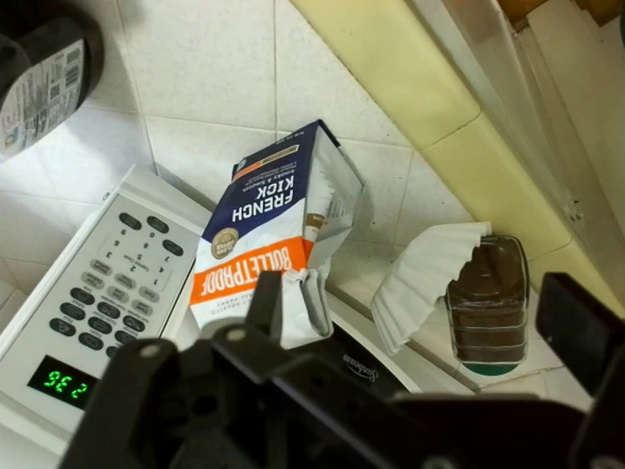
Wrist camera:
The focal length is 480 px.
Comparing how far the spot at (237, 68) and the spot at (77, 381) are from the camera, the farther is the spot at (237, 68).
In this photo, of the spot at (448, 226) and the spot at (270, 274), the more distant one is the spot at (448, 226).
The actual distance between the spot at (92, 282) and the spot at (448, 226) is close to 278 millimetres.
